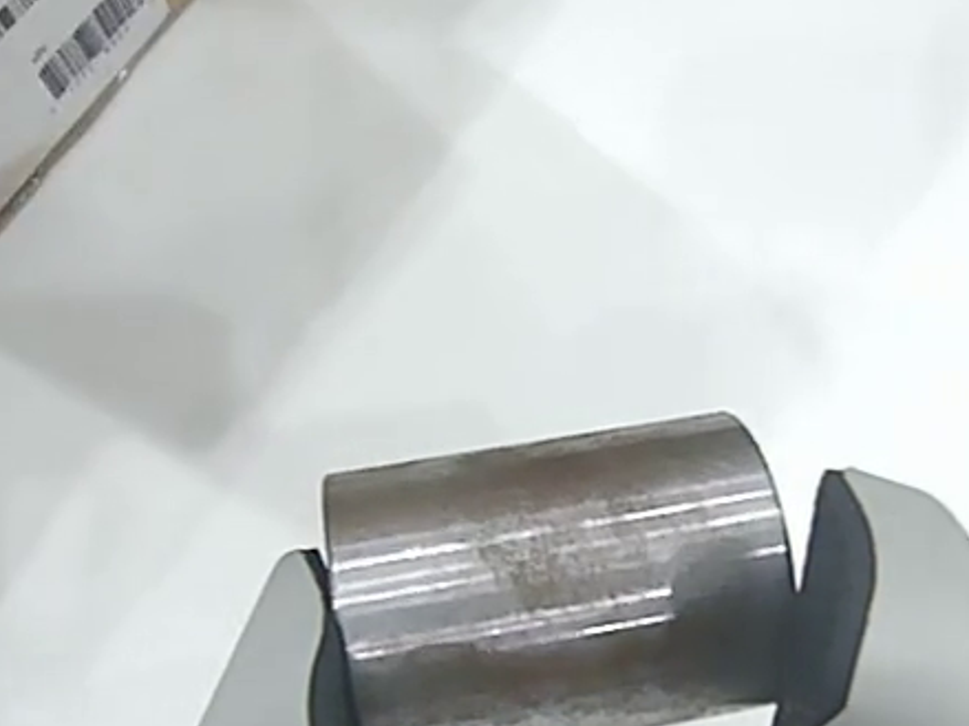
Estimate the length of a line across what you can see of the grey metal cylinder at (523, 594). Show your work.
True size ≈ 4.6 cm
Edge pixels: (341, 630), (786, 544)
Apparent size = sqrt((786 - 341)^2 + (630 - 544)^2) = 453 px
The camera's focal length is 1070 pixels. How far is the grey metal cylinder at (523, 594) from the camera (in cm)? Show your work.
Depth = focal length * true size / apparent size = 1070 * 4.6 / 453 = 10.9 cm
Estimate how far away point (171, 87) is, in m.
0.250
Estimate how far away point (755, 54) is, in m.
0.250
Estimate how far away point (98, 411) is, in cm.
23.2
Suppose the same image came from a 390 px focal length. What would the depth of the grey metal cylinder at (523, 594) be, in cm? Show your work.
Depth = focal length * true size / apparent size = 390 * 4.6 / 453 = 4.0 cm
